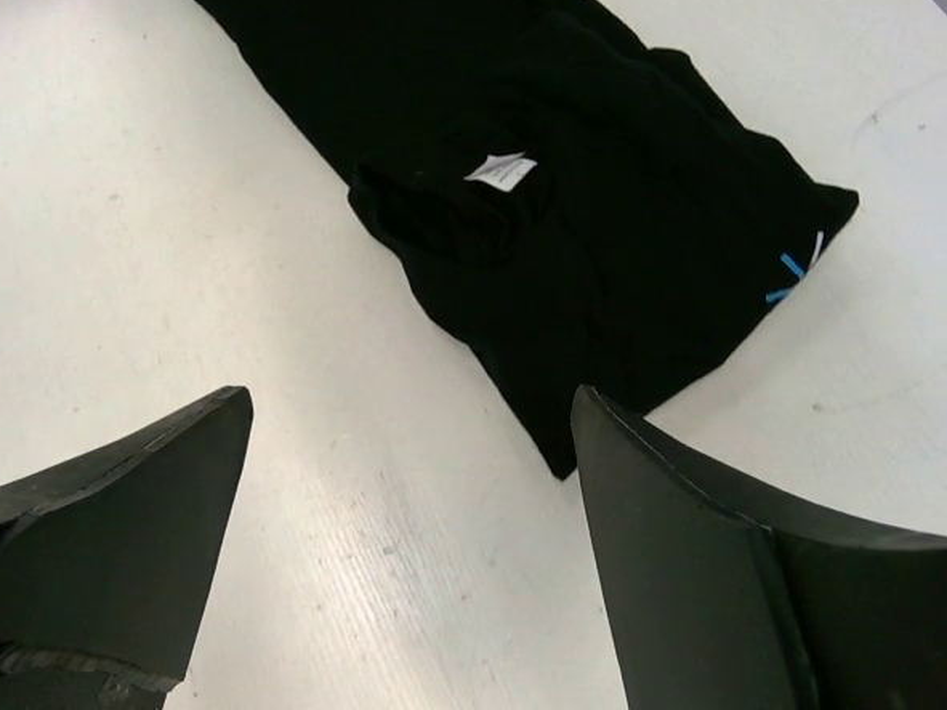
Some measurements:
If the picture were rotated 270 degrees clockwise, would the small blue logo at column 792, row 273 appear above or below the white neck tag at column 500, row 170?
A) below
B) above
B
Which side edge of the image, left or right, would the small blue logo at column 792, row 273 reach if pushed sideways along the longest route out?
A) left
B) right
A
